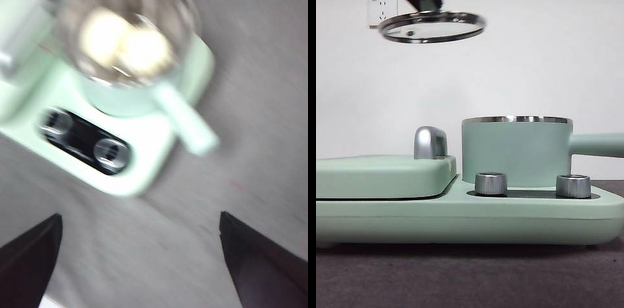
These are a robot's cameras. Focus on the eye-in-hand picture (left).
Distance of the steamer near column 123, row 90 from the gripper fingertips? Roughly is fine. Estimated at 8 in.
